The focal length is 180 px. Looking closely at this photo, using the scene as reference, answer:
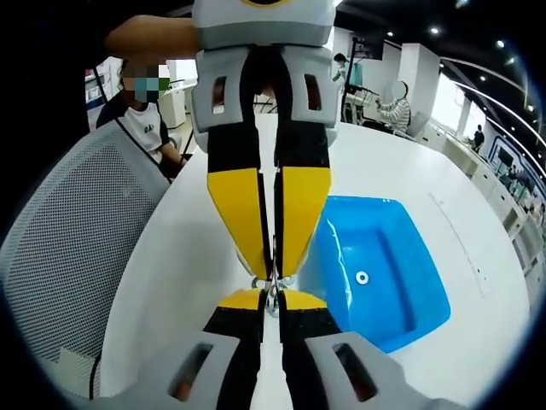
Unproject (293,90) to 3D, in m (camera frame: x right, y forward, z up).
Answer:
(0.010, 0.075, 0.058)

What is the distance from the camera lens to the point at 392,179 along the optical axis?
346mm

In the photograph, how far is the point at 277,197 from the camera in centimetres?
7.4

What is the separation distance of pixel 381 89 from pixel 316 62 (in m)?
4.63

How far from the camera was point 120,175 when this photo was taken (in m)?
0.19

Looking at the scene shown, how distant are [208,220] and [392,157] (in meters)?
0.52

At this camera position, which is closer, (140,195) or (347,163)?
(140,195)

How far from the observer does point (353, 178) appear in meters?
0.33

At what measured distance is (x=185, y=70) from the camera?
3.02 m

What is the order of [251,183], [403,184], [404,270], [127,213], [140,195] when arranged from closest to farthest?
[251,183], [404,270], [127,213], [140,195], [403,184]

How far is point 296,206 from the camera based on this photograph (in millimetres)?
71

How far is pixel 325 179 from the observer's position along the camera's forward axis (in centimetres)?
7.1

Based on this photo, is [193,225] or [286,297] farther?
[193,225]

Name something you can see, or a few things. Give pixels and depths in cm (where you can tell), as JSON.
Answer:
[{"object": "container", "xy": [385, 283], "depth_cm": 16.9}, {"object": "tweezers", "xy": [270, 295]}]

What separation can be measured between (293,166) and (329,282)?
0.13 m

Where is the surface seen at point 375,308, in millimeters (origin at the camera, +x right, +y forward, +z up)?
(107, 147, -106)

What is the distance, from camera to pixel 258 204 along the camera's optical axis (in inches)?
2.70

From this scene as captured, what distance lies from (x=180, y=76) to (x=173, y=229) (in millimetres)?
4877
